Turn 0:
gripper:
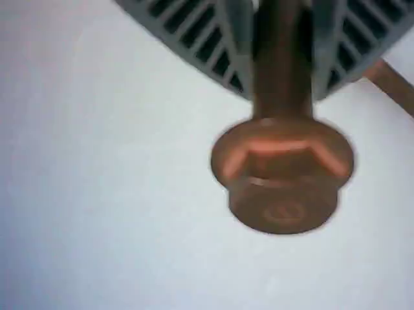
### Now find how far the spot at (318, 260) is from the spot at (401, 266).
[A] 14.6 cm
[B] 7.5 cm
B

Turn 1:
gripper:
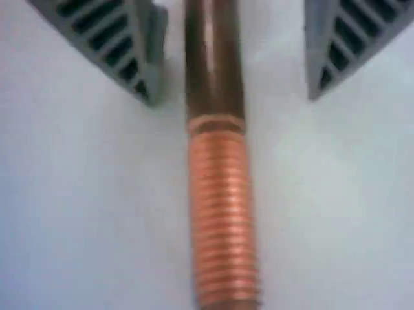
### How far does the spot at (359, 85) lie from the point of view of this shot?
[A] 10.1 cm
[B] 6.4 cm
A

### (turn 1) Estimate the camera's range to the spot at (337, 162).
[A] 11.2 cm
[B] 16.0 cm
A

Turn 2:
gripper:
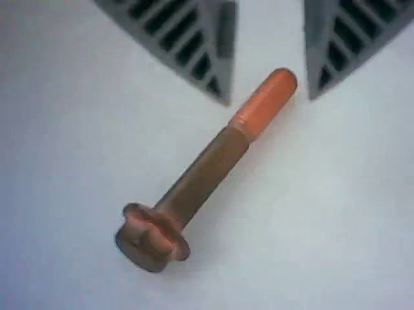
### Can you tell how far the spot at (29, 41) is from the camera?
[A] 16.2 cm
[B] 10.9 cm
A

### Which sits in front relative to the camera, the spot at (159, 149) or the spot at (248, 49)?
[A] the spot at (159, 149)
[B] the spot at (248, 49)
B

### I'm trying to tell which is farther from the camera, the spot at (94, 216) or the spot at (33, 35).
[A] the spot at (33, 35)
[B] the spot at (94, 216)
B

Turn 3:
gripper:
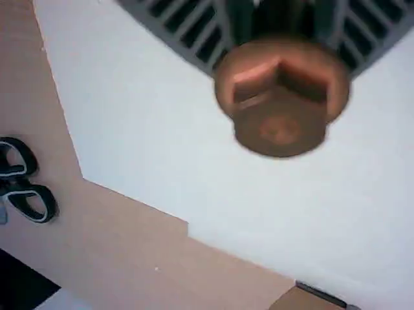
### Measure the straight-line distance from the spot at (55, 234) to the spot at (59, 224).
0.6 cm

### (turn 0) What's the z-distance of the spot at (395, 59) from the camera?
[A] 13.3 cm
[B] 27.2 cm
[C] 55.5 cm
B

